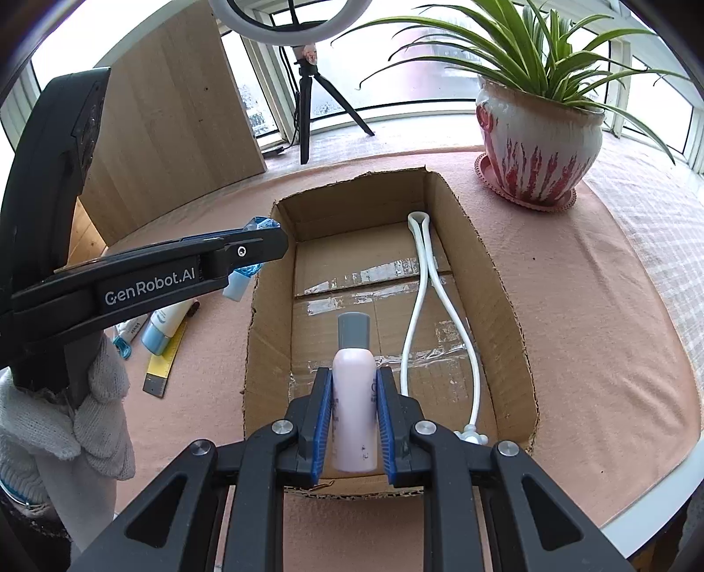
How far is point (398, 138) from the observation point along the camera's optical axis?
1.377 feet

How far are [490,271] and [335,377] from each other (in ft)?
0.424

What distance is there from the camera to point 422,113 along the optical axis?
18.06 inches

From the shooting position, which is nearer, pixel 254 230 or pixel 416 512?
pixel 254 230

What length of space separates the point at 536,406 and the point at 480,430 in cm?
6.1

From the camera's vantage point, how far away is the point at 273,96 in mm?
393

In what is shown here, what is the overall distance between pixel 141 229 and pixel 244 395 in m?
0.619

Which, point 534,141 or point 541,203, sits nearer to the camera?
point 534,141

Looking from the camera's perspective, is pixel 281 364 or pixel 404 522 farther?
pixel 281 364

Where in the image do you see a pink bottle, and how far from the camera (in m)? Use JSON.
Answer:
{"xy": [354, 396], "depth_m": 0.104}

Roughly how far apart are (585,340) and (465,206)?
0.202 metres

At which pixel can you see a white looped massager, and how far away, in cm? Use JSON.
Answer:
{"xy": [423, 282], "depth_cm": 20.7}

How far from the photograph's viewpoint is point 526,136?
0.186 metres

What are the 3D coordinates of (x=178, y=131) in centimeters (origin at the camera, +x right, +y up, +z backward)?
(-33.2, 33.1, -35.7)

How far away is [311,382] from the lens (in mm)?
211

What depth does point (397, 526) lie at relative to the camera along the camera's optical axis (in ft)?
0.474

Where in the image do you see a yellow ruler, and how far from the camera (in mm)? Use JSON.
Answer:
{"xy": [165, 357], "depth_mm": 265}

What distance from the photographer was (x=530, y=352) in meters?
0.189

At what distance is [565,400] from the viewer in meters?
0.160

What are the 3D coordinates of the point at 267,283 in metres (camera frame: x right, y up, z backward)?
(-0.071, 0.018, -0.215)
